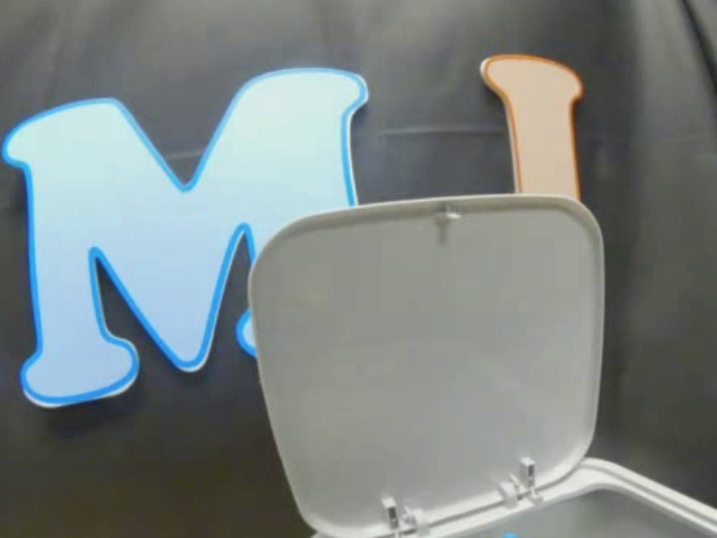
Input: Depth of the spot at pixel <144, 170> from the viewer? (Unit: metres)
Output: Somewhere near 0.481 m.
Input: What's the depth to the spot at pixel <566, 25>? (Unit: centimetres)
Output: 71.3 cm.
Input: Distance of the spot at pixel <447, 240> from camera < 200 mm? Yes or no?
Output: no
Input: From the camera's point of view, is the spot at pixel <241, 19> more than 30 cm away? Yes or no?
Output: yes
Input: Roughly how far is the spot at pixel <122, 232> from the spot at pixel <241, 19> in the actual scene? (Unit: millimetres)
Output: Just about 325 mm.
